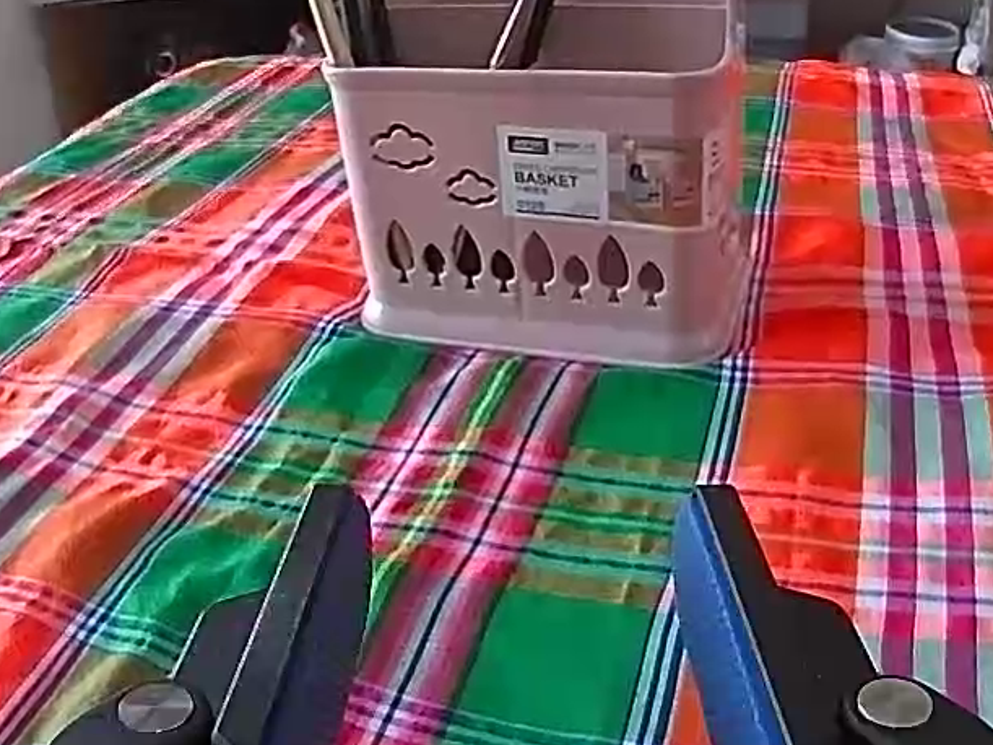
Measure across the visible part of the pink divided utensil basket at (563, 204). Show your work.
Physical span: about 14.5 cm
Edge pixels: (342, 151), (738, 151)
Apparent span = 738 - 342 = 396 px
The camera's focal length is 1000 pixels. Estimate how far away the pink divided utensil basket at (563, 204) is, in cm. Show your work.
Depth = focal length * physical span / apparent span = 1000 * 14.5 / 396 = 36.6 cm
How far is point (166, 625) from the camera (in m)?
0.259
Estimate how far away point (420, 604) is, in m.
0.264
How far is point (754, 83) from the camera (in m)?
0.634
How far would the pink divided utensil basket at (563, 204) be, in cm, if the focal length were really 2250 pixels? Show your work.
Depth = focal length * physical span / apparent span = 2250 * 14.5 / 396 = 82.4 cm
